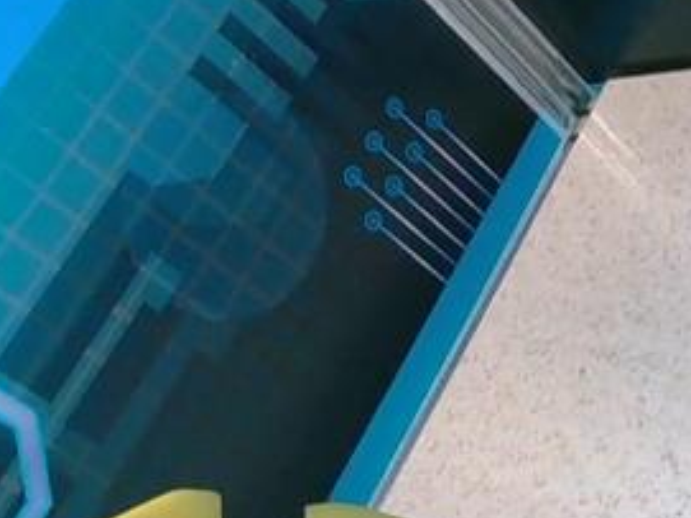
Estimate the depth separation of the surface at 513,82 relative to the surface at 444,509. Measure in millimetres. Number only. 189
Please determine whether the surface at 138,271 is closer to the camera than the surface at 414,44. True or false? True
What's the distance from my viewpoint to the surface at 307,348? Measure in millimetres. Number only. 837
How far back from the lens is the surface at 314,496? Measure in millimetres. Number only. 848
I'd like the distance from the camera to the surface at 330,218. Measure in millimetres. Number only. 841
how far is the surface at 307,348 from the surface at 414,44 in real life
Measure in millimetres. Number only. 281
Estimate how far the surface at 513,82 lies from the surface at 138,271 in the physical scene. Measure in millimetres. Number only. 397
